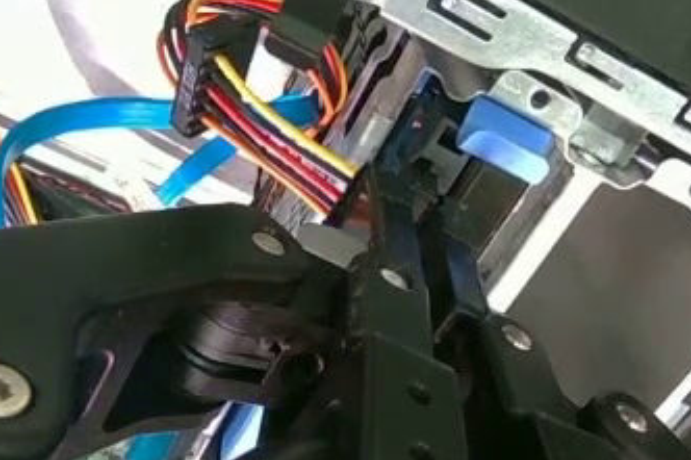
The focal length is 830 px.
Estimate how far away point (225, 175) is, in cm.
30.8
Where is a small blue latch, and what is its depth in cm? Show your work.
Location: (498, 134)
Opposite edges: (464, 118), (548, 160)
Size in pixels = sqrt((548 - 464)^2 + (160 - 118)^2) = 94 px
Physical size: about 1.7 cm
Distance = focal length * physical size / size in pixels = 830 * 1.7 / 94 = 15.0 cm
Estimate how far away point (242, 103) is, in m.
0.16
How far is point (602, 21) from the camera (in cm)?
12.4
